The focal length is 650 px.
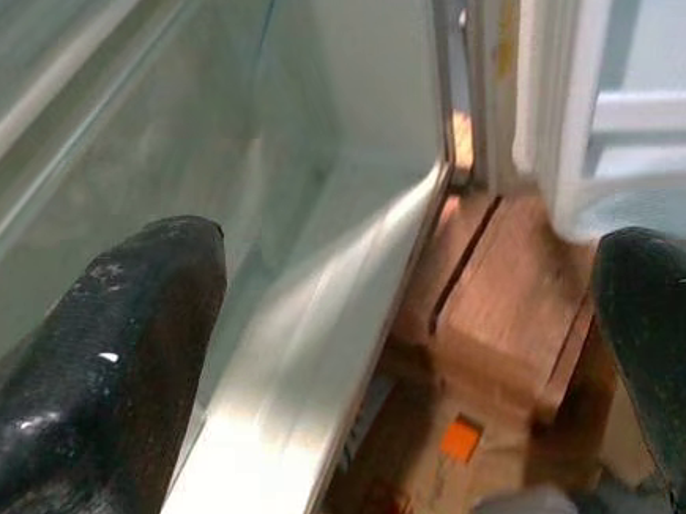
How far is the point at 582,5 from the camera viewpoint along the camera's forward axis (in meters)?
0.262

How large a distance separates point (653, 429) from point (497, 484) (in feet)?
1.838

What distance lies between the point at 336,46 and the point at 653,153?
206mm

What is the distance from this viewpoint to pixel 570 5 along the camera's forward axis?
27.1 centimetres

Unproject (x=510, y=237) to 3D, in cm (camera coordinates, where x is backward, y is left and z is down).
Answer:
(-50.5, -13.6, -1.6)

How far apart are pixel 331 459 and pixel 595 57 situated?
271mm

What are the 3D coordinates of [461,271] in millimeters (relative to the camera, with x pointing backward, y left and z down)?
(-500, -95, 12)

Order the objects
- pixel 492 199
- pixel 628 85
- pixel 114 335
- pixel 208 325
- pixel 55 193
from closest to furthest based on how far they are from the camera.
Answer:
pixel 114 335, pixel 208 325, pixel 55 193, pixel 628 85, pixel 492 199

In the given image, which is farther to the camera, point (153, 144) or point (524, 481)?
point (524, 481)

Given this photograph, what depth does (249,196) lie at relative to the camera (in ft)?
1.354

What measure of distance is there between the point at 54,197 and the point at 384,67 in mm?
230

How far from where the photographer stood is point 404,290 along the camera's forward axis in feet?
1.487

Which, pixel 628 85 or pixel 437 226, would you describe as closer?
pixel 628 85

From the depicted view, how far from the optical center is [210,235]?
9.5 cm

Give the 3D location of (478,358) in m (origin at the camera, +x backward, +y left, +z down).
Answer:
(-0.490, -0.106, 0.079)

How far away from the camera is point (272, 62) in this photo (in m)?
0.382

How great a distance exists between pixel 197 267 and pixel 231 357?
34.8 centimetres

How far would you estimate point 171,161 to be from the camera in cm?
33.2

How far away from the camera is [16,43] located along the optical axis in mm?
245

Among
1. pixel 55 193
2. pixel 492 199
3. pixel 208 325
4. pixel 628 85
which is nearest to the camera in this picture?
pixel 208 325

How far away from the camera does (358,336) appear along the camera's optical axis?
1.385 ft

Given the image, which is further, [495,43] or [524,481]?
[524,481]

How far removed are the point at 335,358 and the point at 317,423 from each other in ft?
0.139
